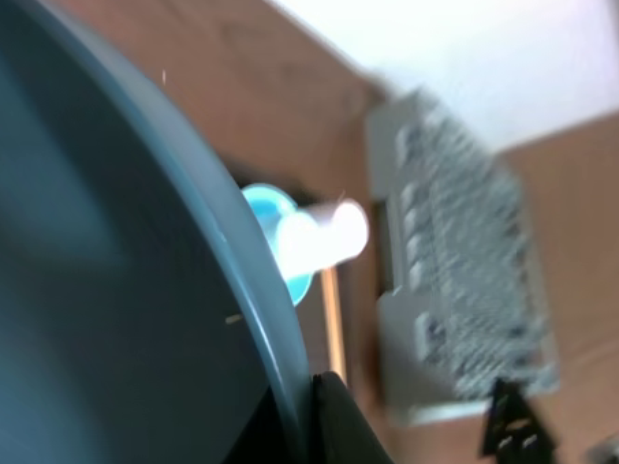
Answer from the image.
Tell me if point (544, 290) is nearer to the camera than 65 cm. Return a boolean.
false
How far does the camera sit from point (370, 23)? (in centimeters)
67.5
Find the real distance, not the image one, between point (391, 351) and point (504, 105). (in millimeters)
597
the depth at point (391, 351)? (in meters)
0.610
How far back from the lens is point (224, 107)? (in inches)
19.6
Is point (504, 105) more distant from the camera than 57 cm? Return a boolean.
true
